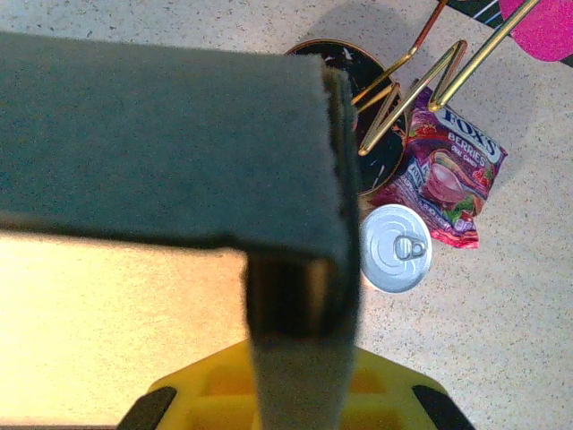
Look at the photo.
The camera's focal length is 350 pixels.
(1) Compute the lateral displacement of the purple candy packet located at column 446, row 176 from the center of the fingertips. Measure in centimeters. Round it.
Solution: right by 16
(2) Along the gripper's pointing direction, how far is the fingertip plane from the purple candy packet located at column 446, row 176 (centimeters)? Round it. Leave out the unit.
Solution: 27
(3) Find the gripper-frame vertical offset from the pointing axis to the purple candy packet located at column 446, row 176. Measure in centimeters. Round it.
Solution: down by 5
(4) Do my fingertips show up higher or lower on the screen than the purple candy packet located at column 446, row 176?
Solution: lower
